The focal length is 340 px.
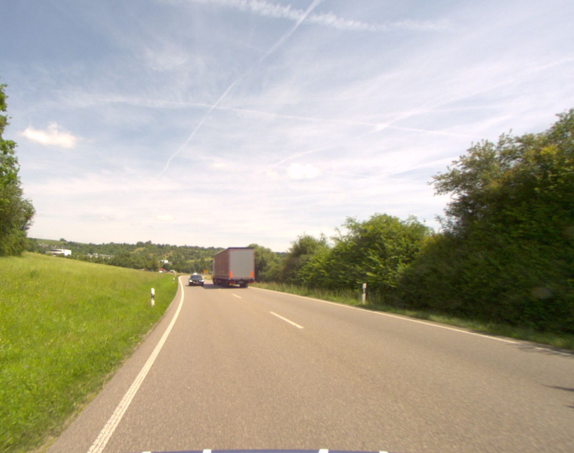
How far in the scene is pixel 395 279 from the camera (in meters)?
17.5

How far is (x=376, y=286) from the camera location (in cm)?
1822

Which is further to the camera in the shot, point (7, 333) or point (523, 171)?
point (523, 171)

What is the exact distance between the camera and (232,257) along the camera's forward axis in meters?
31.1

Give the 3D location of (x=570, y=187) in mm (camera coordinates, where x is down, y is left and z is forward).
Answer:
(-799, -6733, 10697)

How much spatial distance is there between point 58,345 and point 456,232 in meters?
14.4

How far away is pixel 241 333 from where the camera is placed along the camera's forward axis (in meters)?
9.06

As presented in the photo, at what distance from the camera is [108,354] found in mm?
6038

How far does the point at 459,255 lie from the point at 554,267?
148 inches

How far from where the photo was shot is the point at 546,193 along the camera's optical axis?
11468 millimetres

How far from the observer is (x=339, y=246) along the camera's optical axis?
2488 cm

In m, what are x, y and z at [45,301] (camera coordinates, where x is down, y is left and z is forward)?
(2.70, 8.97, 10.91)

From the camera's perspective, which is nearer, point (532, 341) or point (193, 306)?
point (532, 341)

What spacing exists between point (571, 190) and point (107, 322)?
13.8 meters

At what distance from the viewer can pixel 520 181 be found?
12.6 m

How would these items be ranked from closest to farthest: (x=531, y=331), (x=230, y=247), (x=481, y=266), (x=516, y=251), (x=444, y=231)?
(x=531, y=331)
(x=516, y=251)
(x=481, y=266)
(x=444, y=231)
(x=230, y=247)

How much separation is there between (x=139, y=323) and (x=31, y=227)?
41374 millimetres

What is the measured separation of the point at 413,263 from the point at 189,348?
12.1 meters

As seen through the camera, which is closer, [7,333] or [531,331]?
[7,333]

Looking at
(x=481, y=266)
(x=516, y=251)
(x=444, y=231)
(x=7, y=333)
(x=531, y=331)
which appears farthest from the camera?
(x=444, y=231)

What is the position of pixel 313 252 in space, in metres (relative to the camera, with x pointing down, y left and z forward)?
(2.40, -1.88, 31.15)

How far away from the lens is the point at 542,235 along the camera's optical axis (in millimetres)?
11140

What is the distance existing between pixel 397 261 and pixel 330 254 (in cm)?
849
